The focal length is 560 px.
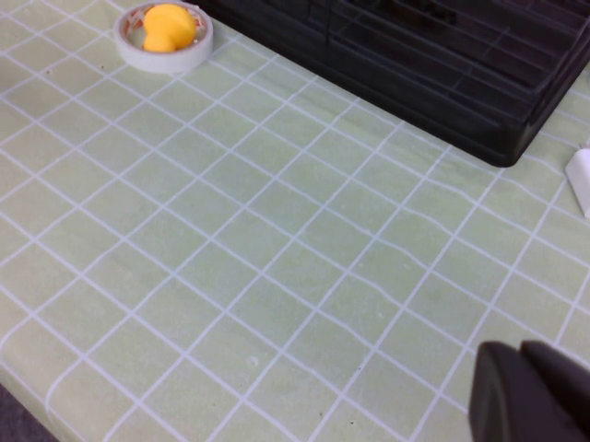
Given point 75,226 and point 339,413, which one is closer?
point 339,413

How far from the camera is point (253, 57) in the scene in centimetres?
54.5

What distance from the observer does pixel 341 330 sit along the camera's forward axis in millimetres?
378

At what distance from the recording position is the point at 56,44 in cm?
53.4

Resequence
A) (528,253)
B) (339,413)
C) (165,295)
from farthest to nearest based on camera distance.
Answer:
(528,253)
(165,295)
(339,413)

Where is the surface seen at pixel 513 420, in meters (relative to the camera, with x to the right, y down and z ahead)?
(0.035, 0.029, 0.088)

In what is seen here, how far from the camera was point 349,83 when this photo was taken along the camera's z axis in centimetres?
52.0

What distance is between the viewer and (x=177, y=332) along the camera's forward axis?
0.369 m

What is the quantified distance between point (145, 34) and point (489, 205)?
357 millimetres

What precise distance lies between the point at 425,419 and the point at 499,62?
36.5 cm

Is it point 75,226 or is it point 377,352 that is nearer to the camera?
point 377,352

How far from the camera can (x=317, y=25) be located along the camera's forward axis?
52.7cm

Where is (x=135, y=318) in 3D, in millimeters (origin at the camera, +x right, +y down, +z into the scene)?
(-105, 57, 373)

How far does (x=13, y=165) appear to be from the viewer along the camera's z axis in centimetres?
44.4

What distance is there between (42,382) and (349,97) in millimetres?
347

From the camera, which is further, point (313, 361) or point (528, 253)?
point (528, 253)

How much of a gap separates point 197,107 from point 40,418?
281 millimetres

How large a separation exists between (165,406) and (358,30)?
37.5cm

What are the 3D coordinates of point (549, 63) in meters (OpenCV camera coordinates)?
(0.250, -0.165, 0.550)

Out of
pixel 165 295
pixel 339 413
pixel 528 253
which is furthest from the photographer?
pixel 528 253

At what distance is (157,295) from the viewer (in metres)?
0.385

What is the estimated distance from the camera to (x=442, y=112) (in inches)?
18.98

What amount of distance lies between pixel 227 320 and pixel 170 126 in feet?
0.636
